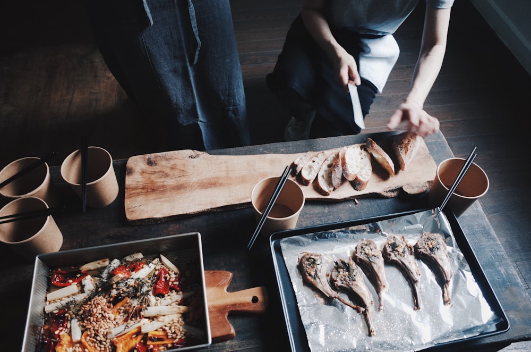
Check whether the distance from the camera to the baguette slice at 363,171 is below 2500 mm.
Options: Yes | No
Yes

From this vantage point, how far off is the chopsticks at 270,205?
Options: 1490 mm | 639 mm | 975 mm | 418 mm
975 mm

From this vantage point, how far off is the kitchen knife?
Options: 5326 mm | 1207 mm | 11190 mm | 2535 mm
1207 mm

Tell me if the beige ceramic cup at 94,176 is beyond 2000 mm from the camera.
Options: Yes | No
No

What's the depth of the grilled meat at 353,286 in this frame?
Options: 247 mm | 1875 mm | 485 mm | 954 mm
954 mm

